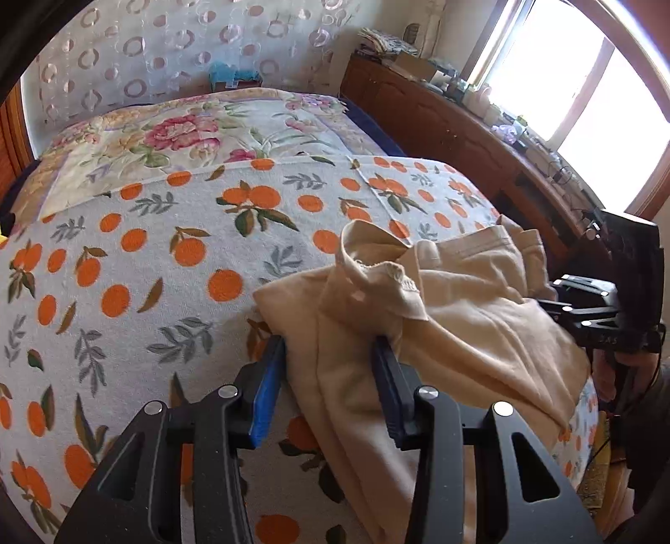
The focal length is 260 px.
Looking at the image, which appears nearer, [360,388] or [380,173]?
[360,388]

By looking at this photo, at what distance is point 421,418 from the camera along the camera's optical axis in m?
0.07

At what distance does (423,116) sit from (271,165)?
4.773ft

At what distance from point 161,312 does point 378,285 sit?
4.05 inches

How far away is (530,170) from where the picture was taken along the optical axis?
0.82 metres

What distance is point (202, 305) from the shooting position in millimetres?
114

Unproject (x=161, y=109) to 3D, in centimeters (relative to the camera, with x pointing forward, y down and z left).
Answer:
(68.9, -68.1, 66.3)

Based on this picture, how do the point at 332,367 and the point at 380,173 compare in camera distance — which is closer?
the point at 332,367

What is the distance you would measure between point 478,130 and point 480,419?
1.39 metres

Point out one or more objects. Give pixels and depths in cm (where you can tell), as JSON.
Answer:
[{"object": "beige garment", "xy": [461, 318]}, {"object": "bed", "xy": [307, 136], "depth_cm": 77.0}]

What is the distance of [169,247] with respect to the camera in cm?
12.4

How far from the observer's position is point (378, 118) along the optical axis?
4.801 feet

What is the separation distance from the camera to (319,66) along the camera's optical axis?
4.553ft

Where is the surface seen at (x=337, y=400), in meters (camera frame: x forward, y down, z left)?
(0.109, 0.054, -0.004)

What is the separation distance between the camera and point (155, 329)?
0.10 m

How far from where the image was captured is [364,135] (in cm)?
90.7

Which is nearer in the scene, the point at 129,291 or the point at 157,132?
the point at 129,291

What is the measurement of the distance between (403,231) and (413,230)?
1.1cm
